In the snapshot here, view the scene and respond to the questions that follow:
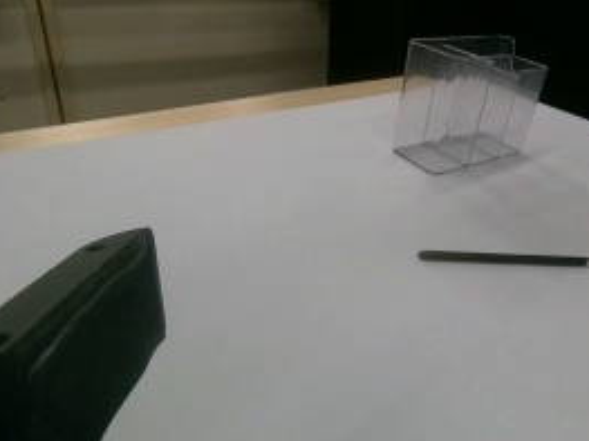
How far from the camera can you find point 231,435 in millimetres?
197

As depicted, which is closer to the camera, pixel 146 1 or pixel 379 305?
pixel 379 305

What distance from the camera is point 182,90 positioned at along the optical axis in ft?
5.306

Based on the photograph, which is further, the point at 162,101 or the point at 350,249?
the point at 162,101

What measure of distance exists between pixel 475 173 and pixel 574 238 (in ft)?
0.347

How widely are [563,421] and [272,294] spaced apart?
15.3 centimetres

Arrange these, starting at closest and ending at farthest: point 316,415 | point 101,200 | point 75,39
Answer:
point 316,415 < point 101,200 < point 75,39

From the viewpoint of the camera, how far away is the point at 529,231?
13.24 inches

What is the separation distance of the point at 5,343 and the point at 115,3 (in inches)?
60.46

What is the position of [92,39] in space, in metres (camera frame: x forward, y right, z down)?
(1.397, -0.556, -0.506)

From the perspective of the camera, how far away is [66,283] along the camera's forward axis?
0.070 metres

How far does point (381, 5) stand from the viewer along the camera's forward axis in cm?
125.9

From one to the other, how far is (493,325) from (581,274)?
0.298 ft

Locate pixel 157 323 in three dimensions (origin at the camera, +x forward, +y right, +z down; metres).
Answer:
(0.088, -0.024, 0.018)

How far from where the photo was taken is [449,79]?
0.369 m

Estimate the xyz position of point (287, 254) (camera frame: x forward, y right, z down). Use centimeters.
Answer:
(30.0, -0.3, 2.1)

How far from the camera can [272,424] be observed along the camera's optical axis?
0.661 feet

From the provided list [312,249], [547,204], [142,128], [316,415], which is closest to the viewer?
[316,415]

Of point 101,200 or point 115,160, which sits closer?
point 101,200

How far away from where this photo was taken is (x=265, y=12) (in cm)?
165.3

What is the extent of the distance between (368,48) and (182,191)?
112.4 centimetres

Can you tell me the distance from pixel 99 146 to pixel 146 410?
264mm

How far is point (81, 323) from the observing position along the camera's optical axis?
6.7 cm
